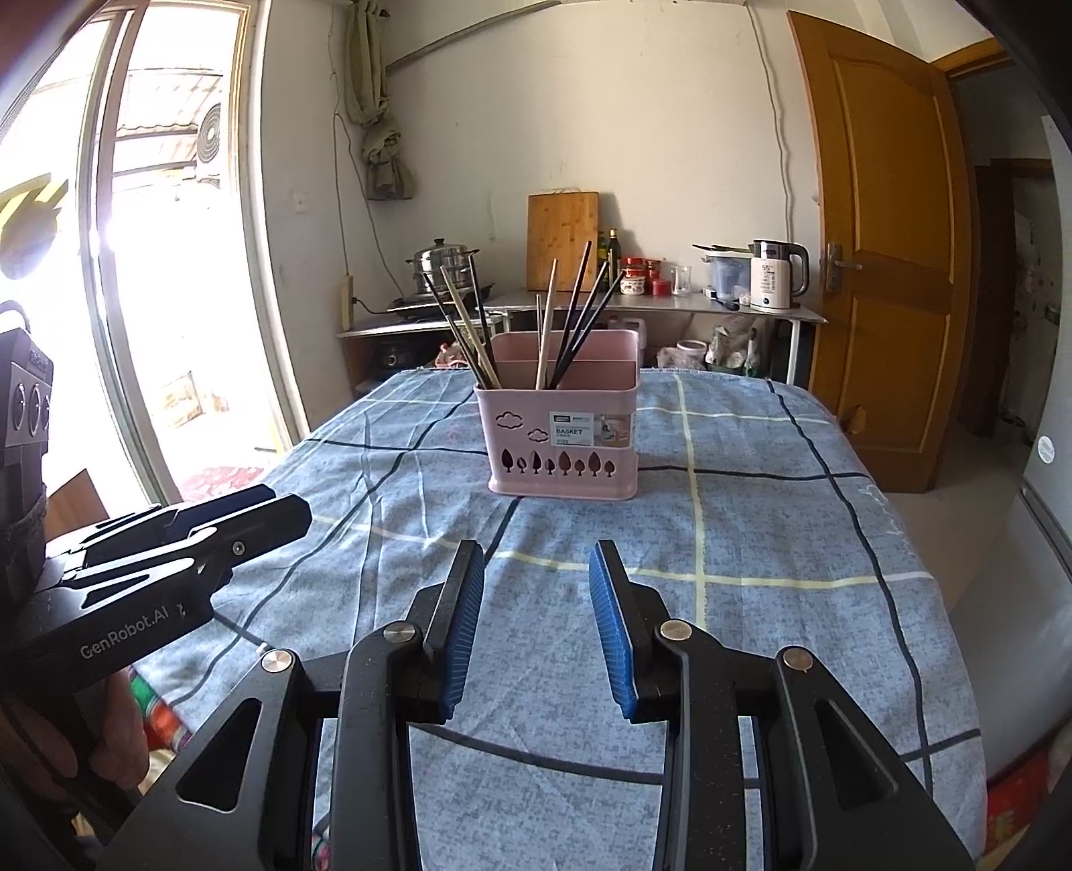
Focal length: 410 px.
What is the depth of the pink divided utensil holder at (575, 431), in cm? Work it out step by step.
Physical size: about 13.8 cm
Edges: (480, 415), (634, 415)
Size in pixels = 634 - 480 = 154 px
Distance from the camera = focal length * physical size / size in pixels = 410 * 13.8 / 154 = 36.7 cm
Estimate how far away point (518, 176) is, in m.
1.510
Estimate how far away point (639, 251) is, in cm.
153.4
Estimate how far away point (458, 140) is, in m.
1.467
